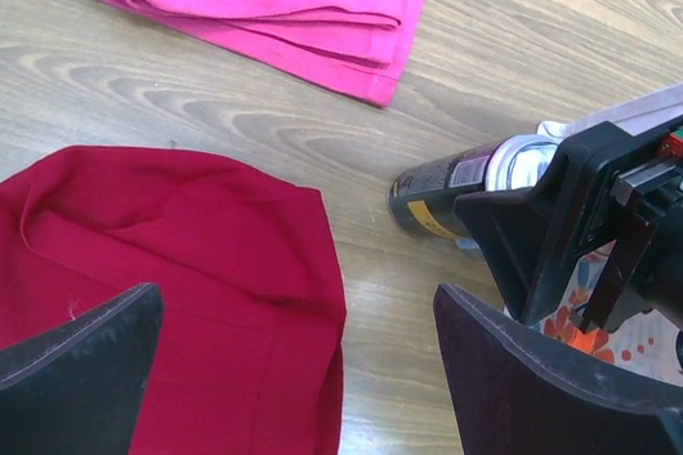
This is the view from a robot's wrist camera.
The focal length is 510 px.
- forward distance from fingertips along the gripper's axis to the dark red cloth at pixel [235, 445]: 1.9 centimetres.
- the small can at pixel [424, 191] distance along gripper axis: 15.6 centimetres.
- L/R of the dark red cloth at pixel [235, 445] w.r.t. gripper: Left.
- TCP lateral offset to the small can at pixel [424, 191]: Right: 7.8 centimetres.
